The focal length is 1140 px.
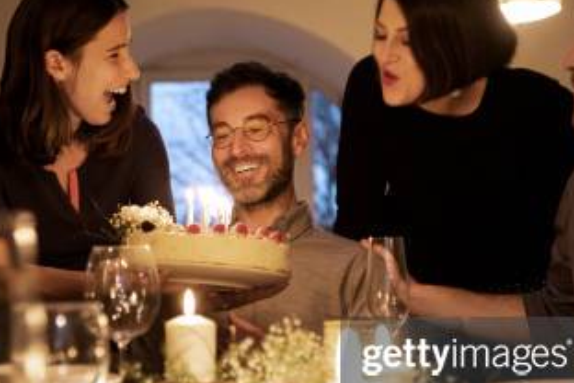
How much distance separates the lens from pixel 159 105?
7.87 metres

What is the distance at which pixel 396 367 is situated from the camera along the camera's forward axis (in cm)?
125

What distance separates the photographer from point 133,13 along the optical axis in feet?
21.8

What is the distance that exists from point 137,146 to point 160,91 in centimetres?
519

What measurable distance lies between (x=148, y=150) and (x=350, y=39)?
4124 millimetres

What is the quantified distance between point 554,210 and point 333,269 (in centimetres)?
56

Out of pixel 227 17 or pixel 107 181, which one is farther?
pixel 227 17

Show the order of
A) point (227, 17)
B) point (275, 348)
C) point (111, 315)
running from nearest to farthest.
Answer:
point (275, 348)
point (111, 315)
point (227, 17)

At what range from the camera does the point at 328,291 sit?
2.67m

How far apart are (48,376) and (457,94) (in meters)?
2.20

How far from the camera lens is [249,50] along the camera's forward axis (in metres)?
7.72

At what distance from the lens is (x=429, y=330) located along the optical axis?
91.4 inches

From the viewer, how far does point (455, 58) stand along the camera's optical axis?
273cm

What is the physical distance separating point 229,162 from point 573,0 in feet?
14.5

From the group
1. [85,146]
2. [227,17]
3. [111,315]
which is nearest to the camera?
[111,315]

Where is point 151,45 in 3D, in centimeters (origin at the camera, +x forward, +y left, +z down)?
(729, 87, -93)

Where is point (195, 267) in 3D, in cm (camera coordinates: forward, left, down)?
(199, 16, 13)

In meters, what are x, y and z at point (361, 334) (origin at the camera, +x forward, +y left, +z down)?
(1.32, -0.09, 0.17)

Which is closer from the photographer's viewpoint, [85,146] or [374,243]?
[374,243]

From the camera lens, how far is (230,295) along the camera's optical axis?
219 centimetres

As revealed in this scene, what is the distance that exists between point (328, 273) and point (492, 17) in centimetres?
74

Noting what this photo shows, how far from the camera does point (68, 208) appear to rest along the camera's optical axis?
253 centimetres
